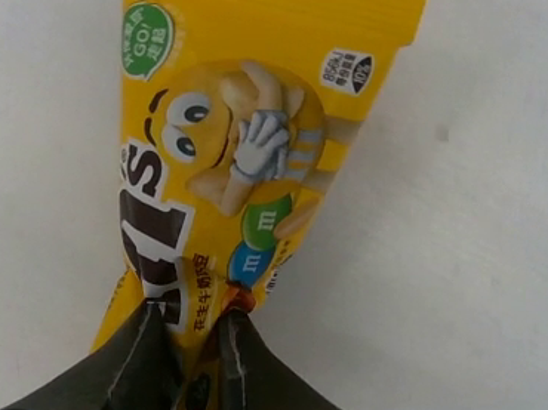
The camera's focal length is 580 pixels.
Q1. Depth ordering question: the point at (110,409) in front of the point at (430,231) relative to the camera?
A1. Yes.

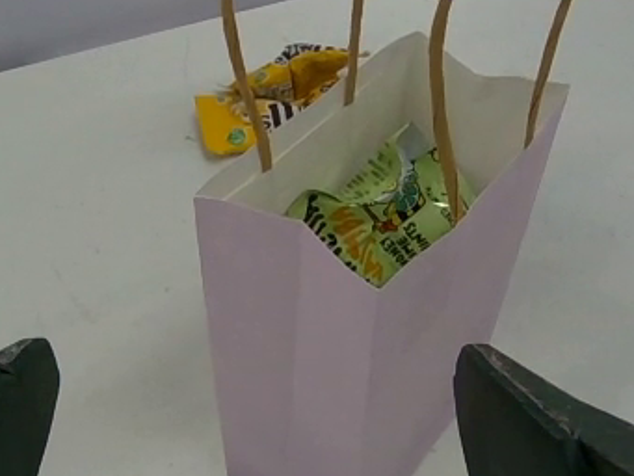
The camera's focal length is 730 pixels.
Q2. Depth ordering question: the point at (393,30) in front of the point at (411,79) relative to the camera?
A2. No.

